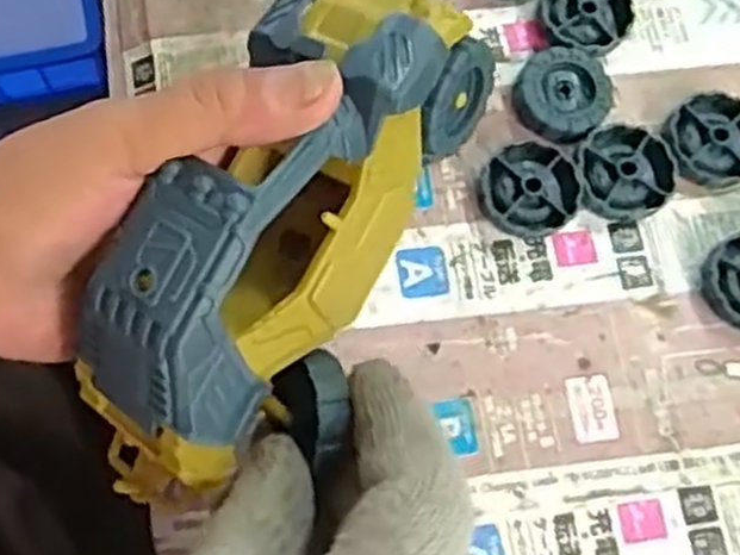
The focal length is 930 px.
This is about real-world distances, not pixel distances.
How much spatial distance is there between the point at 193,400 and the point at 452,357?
0.143 meters

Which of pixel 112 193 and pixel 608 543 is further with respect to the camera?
pixel 608 543

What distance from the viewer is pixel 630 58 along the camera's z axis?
1.344ft

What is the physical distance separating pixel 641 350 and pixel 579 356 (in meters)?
0.025

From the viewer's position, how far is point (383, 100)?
0.258 metres

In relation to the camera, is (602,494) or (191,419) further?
(602,494)

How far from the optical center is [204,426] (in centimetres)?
25.6

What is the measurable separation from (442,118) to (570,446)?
0.485 feet

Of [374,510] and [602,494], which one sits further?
[602,494]

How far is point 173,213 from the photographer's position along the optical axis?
0.815 ft

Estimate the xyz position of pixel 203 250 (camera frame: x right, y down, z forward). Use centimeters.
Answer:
(-4.4, -0.7, 24.4)

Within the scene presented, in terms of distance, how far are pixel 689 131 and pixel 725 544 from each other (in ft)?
0.516

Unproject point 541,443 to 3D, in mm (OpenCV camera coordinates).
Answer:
(62, 60, 369)

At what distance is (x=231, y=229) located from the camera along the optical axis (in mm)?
242

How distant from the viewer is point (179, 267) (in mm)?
245

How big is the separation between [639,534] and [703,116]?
0.167 m

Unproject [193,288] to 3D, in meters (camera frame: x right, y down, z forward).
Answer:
(-0.047, 0.003, 0.242)

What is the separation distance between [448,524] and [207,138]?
11.7cm

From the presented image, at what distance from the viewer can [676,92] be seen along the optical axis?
1.344 feet

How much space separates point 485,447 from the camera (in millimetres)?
366

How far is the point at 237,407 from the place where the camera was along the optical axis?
0.260 m
